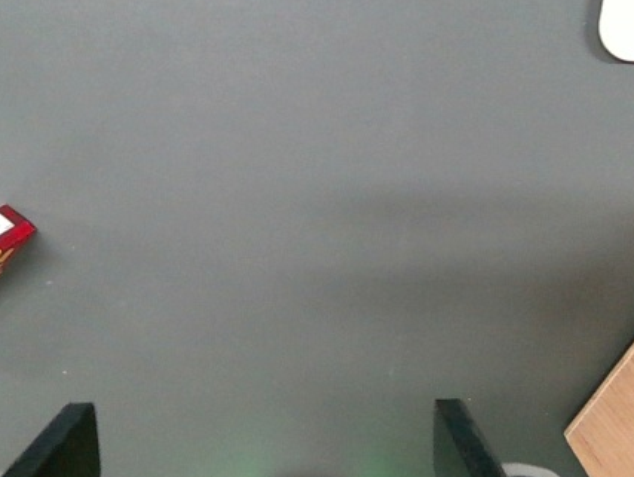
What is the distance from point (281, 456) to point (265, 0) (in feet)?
1.681

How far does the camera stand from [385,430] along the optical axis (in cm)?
68.3

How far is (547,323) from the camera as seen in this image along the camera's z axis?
0.634m

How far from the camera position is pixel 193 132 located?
568 millimetres

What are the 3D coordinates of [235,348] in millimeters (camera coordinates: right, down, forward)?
(-92, 123, 649)

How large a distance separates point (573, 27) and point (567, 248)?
22.0cm

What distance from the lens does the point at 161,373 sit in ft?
2.168

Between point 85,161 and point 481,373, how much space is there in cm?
48.7

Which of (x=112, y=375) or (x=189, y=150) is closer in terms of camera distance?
(x=189, y=150)

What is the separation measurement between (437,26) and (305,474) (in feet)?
1.739

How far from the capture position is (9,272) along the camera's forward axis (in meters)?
0.619

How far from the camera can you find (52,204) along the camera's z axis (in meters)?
0.593

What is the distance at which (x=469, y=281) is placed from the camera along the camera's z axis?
0.619 metres

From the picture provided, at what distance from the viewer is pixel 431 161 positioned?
575 mm

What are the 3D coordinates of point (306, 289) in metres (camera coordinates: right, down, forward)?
(-0.012, 0.054, 0.624)

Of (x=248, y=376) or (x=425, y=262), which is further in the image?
(x=248, y=376)

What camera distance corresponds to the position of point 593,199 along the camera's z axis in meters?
0.587

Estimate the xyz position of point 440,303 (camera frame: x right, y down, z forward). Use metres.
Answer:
(0.133, 0.070, 0.628)

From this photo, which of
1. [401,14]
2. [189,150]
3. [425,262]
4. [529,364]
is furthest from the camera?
[529,364]

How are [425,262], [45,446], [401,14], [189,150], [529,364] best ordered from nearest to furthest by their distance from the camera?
[45,446] → [401,14] → [189,150] → [425,262] → [529,364]

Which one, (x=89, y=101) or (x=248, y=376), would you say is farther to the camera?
(x=248, y=376)

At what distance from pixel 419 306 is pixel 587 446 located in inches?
9.14

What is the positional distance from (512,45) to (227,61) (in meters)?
0.269
